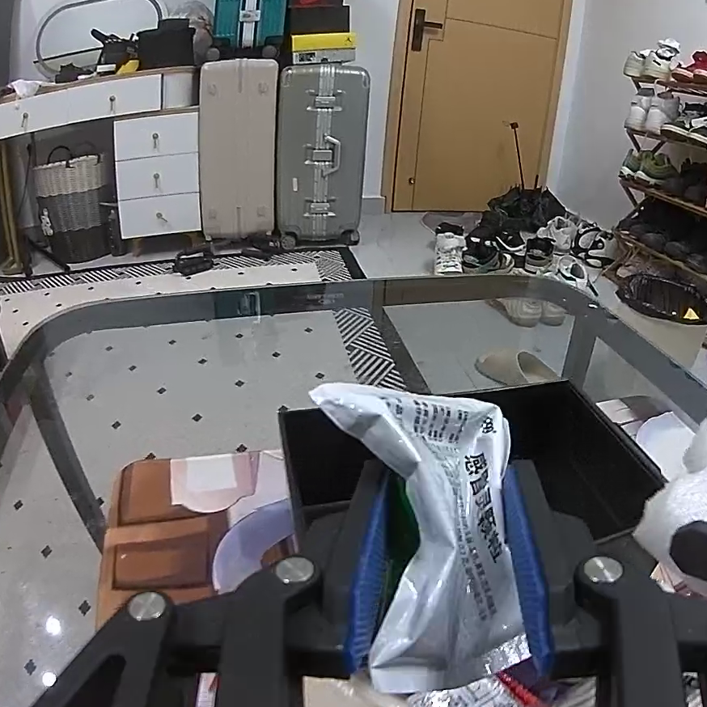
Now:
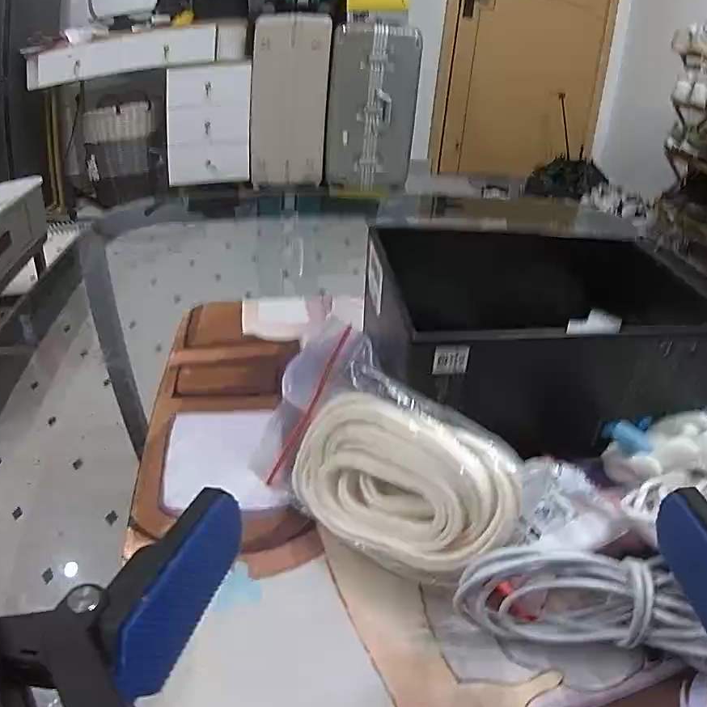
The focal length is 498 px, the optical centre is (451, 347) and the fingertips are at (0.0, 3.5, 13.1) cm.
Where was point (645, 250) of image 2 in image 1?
[580, 390]
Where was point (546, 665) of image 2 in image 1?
out of view
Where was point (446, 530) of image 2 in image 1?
out of view
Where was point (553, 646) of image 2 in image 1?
out of view
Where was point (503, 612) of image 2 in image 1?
out of view
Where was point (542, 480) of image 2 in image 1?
[459, 700]
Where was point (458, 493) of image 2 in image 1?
out of view
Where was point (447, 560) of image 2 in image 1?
out of view
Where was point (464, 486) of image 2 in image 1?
out of view
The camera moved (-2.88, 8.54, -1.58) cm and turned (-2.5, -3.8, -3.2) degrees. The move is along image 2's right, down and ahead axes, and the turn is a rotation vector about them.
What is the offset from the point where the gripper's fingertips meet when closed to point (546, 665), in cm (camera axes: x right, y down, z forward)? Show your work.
Match in image 1: out of view, so can't triangulate
Depth ≈ 14.6 cm
Right of the camera ≈ 3.3 cm
Down from the camera ≈ 11.1 cm
From the fingertips = (right, down, depth) − fingertips = (3.3, 11.1, 14.6) − (0.0, 3.5, 13.1) = (3.3, 7.6, 1.5) cm
Between the fingers? no
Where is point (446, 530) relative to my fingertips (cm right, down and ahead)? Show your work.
Match in image 1: out of view, so can't triangulate
Depth ≈ 15.5 cm
Right of the camera ≈ -0.2 cm
Down from the camera ≈ 6.0 cm
From the fingertips = (right, down, depth) − fingertips = (-0.2, 6.0, 15.5) − (0.0, 3.5, 13.1) = (-0.2, 2.5, 2.4) cm
Between the fingers? no
